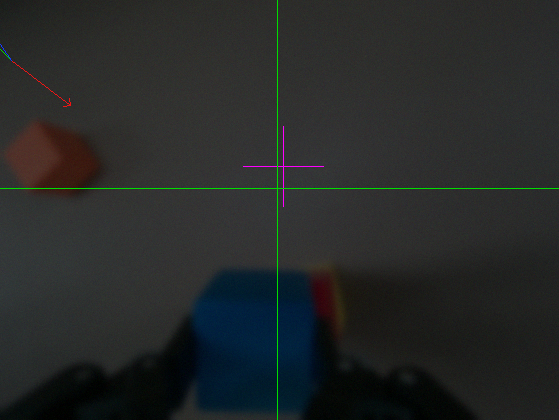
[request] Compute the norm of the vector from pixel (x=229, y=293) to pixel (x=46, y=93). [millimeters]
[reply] About 379 mm.
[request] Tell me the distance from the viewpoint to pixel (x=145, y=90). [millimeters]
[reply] Approximately 349 mm.
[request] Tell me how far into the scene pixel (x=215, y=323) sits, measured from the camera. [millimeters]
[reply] 137 mm or so.
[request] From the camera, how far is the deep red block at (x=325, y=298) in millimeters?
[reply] Maybe 199 mm.
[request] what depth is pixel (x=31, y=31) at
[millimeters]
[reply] 388 mm from the camera.
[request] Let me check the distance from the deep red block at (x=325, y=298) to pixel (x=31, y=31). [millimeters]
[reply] 450 mm
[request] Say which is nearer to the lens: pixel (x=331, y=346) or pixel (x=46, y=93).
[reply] It looks like pixel (x=331, y=346) is nearer.
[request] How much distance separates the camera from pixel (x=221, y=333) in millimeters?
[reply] It's about 137 mm away.
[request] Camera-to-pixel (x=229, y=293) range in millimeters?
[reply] Approximately 145 mm.
